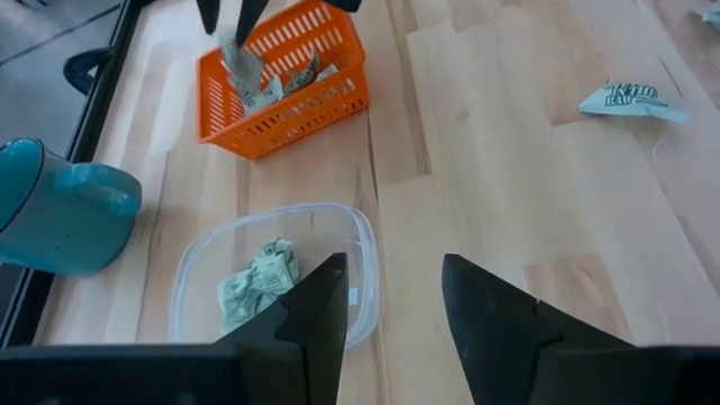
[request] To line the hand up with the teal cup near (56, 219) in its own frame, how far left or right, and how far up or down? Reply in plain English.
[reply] The in-plane displacement from the gripper axis to the teal cup near (56, 219) amounts to 0.268 meters to the left and 0.059 meters down.
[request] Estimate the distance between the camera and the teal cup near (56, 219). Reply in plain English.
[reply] The teal cup near (56, 219) sits 0.302 meters from the camera.
